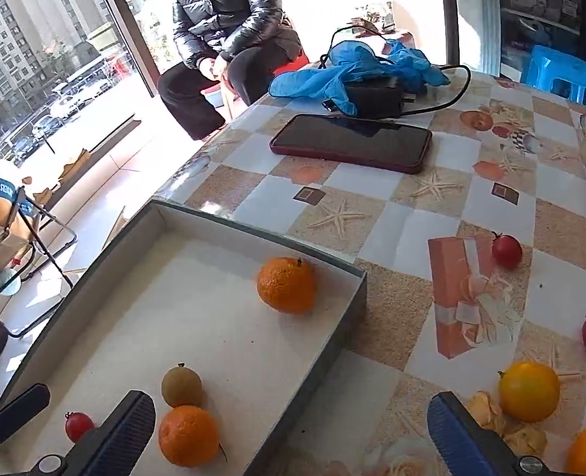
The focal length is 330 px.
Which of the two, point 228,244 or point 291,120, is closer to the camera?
point 228,244

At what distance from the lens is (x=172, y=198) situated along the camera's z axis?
0.329 meters

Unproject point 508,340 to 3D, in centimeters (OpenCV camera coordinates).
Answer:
(13.3, 5.6, 16.5)

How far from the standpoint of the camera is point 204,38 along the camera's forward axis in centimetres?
120.6

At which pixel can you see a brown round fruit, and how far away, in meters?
(181, 386), 0.175 meters

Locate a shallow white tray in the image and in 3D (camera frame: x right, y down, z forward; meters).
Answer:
(352,307), at (0.032, 0.038, 0.176)

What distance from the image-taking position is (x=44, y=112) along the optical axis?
5.021 ft

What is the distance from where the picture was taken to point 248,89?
109.8cm

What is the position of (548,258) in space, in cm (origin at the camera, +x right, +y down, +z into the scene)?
(19.1, 0.6, 19.5)

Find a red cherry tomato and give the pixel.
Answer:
(79,426)

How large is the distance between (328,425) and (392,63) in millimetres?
413

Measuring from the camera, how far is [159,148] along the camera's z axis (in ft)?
5.555

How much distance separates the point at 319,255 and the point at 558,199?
0.232 m

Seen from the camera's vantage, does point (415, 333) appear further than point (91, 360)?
No

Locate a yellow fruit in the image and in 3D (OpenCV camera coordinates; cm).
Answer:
(529,392), at (11.9, 7.0, 12.1)

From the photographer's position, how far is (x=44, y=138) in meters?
1.552

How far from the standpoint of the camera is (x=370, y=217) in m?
0.256

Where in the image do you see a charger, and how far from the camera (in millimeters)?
(377, 98), 343 millimeters

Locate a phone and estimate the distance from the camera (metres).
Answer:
(350, 142), 0.321 metres

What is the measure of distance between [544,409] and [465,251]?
0.124 meters

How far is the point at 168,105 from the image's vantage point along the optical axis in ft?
4.240

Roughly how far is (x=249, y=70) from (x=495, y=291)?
111.8 cm
